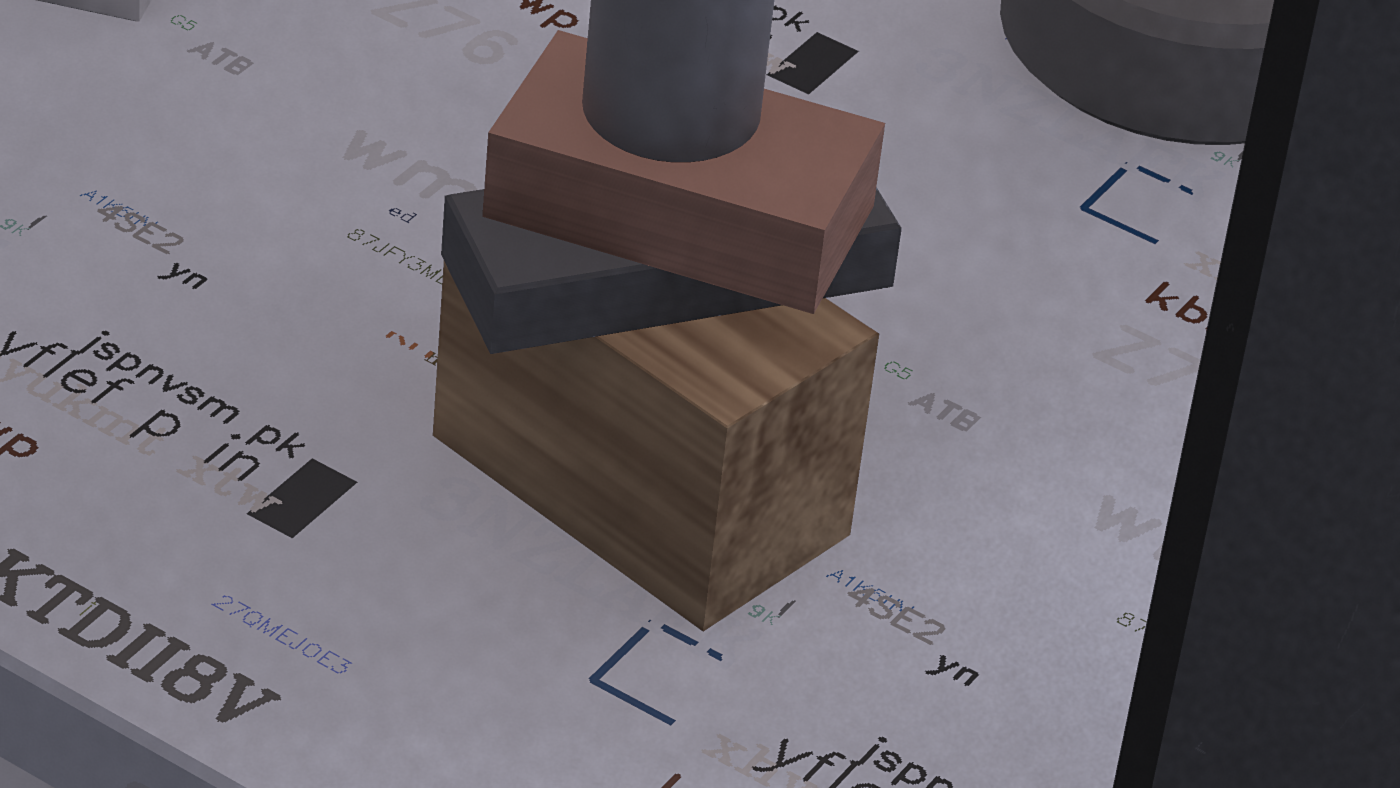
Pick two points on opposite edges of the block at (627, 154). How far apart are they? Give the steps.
Real size ≈ 7.6 cm
Endpoints: (498, 118), (864, 222)
Size in the image = √((864 - 498)² + (222 - 118)²) = 380 px
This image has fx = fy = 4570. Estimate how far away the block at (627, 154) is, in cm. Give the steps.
Depth = focal length × real size / size in the image = 4570 × 7.6 / 380 = 91.4 cm
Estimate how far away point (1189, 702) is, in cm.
64.4
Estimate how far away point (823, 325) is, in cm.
92.3
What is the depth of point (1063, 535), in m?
0.965
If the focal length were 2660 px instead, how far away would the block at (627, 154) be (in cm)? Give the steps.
Depth = focal length × real size / size in the image = 2660 × 7.6 / 380 = 53.2 cm
